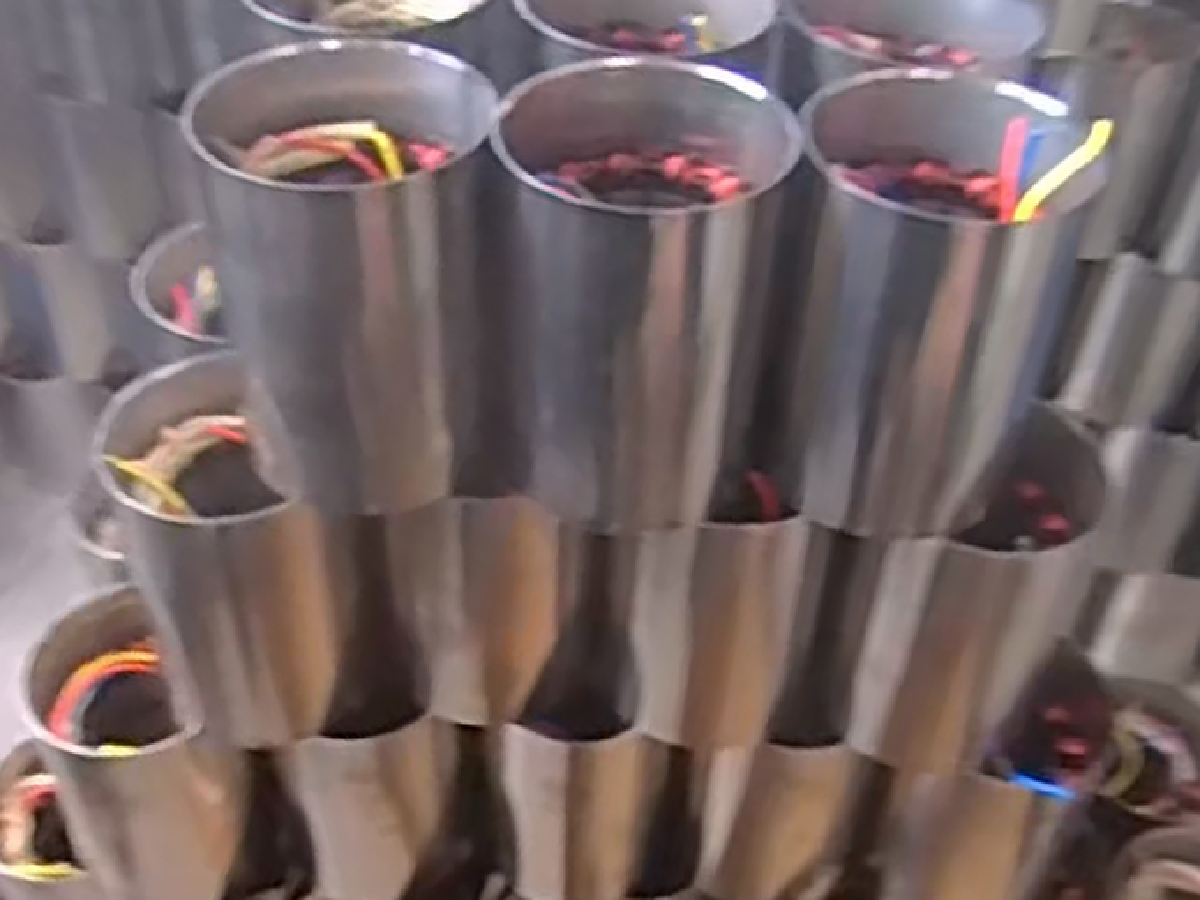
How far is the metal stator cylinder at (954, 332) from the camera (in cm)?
46.5
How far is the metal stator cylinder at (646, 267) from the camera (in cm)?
46.2
